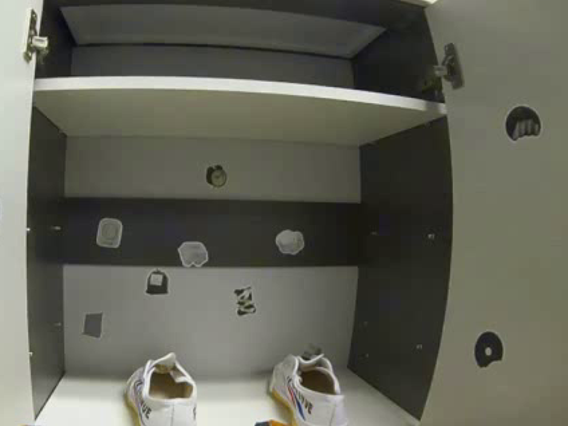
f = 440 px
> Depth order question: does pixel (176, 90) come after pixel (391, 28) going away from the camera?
No
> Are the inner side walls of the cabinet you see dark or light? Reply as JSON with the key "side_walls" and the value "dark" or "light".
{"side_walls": "dark"}
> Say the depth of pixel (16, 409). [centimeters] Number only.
29.5
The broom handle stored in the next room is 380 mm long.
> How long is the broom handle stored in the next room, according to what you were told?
380 mm
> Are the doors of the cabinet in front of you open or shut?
Open
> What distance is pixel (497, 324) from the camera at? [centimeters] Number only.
38.6
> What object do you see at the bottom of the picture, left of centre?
A white shoe
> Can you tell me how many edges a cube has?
12 edges
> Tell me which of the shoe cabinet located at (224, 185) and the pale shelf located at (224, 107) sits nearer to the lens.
pale shelf
